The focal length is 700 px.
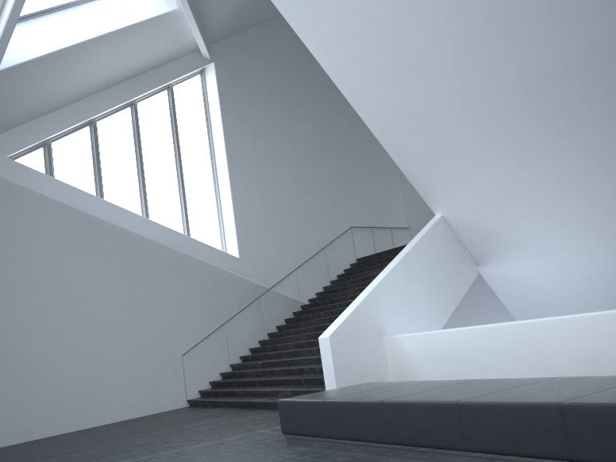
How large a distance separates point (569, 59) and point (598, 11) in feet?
3.62

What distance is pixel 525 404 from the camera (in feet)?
18.7

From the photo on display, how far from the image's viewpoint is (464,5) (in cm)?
1027

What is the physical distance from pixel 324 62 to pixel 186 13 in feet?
17.5

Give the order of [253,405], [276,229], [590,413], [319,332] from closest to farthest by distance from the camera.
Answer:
[590,413], [253,405], [319,332], [276,229]

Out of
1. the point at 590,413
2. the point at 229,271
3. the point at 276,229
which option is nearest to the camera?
the point at 590,413

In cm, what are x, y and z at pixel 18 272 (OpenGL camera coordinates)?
(-622, -89, -1520)

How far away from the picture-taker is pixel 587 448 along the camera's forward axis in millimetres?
5218

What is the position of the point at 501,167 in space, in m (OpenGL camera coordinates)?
(3.75, 1.24, -13.60)

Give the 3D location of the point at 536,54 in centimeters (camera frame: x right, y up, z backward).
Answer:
(337, 261, -1033)

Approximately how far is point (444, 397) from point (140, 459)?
16.0 feet

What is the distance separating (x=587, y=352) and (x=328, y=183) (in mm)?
14476

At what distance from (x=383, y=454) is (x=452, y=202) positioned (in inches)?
377

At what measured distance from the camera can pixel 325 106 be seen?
24.1m

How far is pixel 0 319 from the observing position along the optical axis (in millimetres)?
14737

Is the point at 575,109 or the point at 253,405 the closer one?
the point at 575,109

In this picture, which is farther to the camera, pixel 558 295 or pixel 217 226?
pixel 217 226

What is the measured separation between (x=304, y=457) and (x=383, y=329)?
5878mm

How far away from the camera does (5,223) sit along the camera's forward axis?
15.2 m

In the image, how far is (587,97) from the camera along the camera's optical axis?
10.5 metres

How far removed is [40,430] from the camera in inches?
586

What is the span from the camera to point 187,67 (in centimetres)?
1989

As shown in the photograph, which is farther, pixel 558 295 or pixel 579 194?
pixel 558 295
